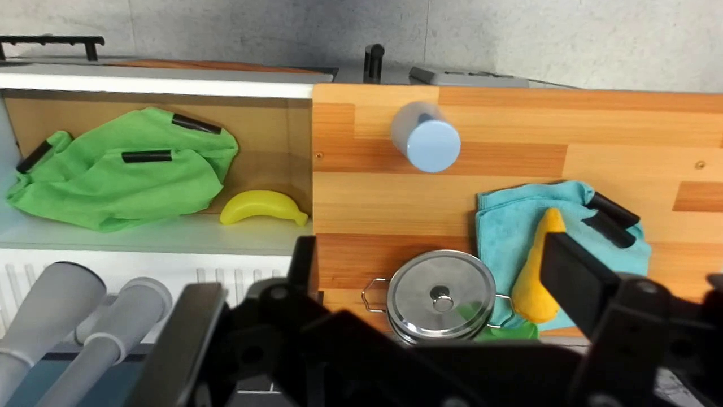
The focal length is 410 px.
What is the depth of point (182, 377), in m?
0.077
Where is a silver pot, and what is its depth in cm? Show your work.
Location: (443, 290)
Endpoints: (388, 318), (493, 278)
Span in the image = sqrt((493 - 388)^2 + (318 - 278)^2) = 112 px
Physical span: about 10.6 cm
Depth = focal length * physical span / span in the image = 410 * 10.6 / 112 = 38.8 cm
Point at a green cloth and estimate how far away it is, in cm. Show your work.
Location: (94, 191)
Endpoints: (110, 121), (134, 225)
Span in the image = sqrt((134 - 110)^2 + (225 - 121)^2) = 107 px
Physical span: about 11.3 cm
Depth = focal length * physical span / span in the image = 410 * 11.3 / 107 = 43.3 cm
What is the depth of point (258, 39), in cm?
88.6
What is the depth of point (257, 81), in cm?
37.0
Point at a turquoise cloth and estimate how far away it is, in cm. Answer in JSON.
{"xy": [510, 208], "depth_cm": 37.4}
